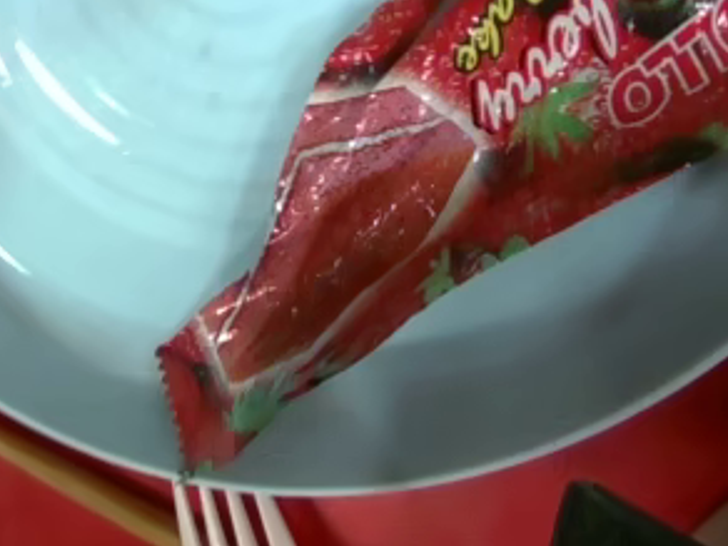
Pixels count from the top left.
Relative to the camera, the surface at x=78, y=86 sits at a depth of 14cm.
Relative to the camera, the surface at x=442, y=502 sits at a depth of 16cm.
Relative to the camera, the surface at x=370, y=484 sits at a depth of 14cm.
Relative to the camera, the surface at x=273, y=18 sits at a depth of 13cm.
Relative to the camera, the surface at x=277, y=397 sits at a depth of 14cm.
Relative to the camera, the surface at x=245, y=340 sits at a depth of 14cm.
